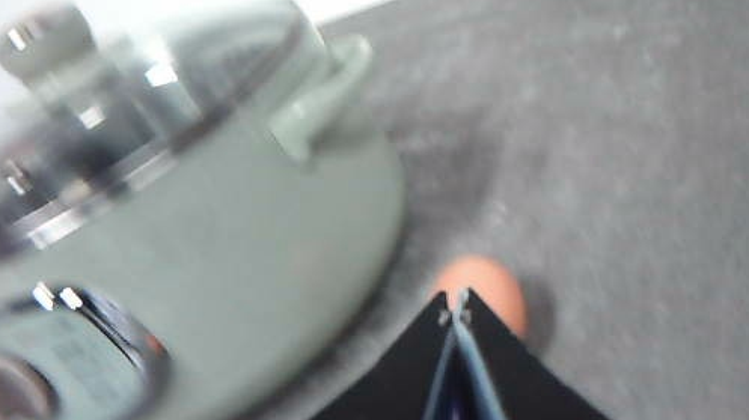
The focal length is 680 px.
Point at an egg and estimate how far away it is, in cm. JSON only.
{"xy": [479, 273], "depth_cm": 29.6}
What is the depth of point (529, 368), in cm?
9.7
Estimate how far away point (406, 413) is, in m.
0.084
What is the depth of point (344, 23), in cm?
83.5
